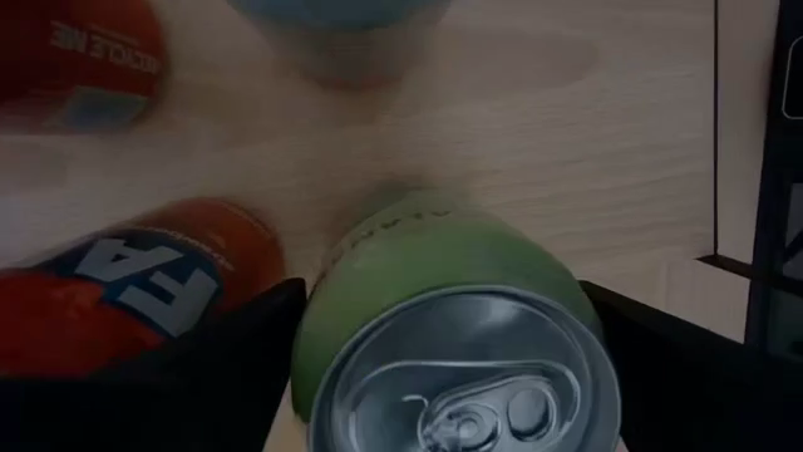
Please report the distance between the fingertips and the light green can at (452, 339). Report lengths in centimetres.
3.5 centimetres
